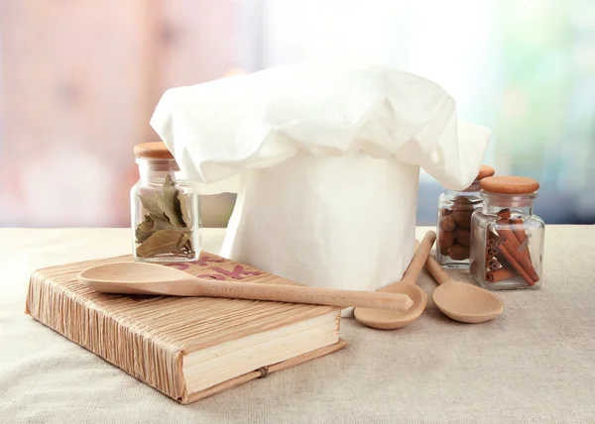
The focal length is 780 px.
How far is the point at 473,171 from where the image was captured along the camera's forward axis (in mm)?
775

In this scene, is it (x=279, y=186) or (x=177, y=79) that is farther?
(x=177, y=79)

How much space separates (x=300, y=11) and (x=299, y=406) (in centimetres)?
73

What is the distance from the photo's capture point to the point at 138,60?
115 centimetres

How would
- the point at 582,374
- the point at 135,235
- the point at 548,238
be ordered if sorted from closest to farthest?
the point at 582,374 < the point at 135,235 < the point at 548,238

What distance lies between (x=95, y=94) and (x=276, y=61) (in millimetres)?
274

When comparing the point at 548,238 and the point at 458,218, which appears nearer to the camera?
the point at 458,218

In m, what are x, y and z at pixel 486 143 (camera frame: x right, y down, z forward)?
(0.20, -0.07, 0.80)

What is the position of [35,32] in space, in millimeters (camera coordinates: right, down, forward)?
(-383, -263, 1134)

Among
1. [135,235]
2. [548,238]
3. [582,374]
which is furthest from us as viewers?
[548,238]

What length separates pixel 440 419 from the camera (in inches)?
20.3

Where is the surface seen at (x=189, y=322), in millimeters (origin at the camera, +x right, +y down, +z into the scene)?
(-81, 83, 583)

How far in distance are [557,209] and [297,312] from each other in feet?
2.50

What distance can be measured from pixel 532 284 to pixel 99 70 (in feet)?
2.29

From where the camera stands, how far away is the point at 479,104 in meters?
1.18

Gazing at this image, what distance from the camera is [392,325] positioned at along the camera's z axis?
68 centimetres

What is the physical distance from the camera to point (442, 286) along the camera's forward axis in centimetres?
75

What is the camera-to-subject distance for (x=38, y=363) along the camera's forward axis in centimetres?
61

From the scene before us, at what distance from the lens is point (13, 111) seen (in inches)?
46.0

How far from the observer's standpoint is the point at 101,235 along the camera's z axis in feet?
3.48

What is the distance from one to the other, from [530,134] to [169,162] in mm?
668

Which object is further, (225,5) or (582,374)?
(225,5)

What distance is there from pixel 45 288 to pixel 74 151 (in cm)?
54
